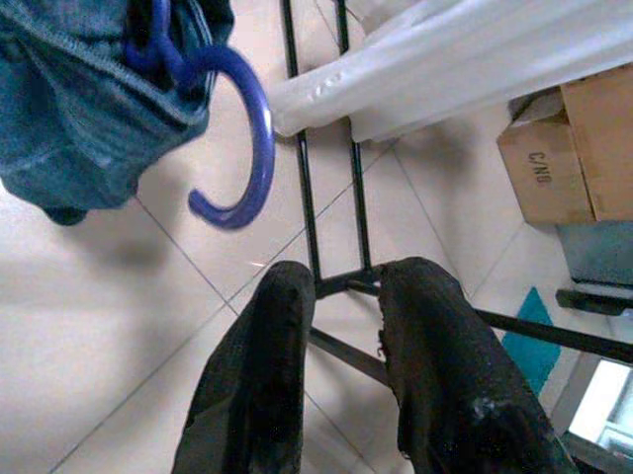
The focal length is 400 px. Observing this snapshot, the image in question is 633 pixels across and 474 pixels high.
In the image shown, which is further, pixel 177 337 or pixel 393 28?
pixel 177 337

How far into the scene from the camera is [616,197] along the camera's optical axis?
1.023 m

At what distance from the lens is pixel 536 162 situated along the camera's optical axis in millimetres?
1128

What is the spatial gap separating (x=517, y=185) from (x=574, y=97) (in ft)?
1.064

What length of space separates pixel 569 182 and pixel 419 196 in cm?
45.1

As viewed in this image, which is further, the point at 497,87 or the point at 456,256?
the point at 456,256

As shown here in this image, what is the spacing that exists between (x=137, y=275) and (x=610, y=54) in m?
0.704

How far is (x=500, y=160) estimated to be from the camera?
3.954ft

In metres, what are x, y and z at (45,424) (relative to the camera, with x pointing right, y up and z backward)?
(-0.411, -0.291, -0.599)

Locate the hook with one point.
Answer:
[262, 148]

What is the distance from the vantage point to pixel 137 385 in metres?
0.663

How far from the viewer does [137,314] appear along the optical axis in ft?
2.168

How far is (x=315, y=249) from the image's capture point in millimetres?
814

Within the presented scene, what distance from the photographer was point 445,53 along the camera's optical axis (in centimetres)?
50.8

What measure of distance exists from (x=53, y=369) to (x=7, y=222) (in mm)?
231

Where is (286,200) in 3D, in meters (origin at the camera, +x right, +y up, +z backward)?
(-0.060, 0.064, -0.790)

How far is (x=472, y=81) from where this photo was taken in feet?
1.719

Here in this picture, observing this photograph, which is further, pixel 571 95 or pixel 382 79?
pixel 571 95
